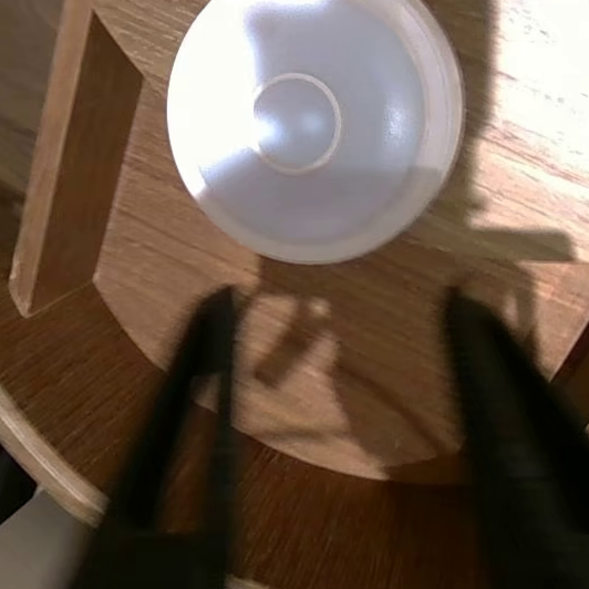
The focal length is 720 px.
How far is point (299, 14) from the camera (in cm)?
17.7
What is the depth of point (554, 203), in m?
0.23
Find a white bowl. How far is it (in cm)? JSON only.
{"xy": [317, 76], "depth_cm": 18.2}
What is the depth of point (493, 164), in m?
0.23
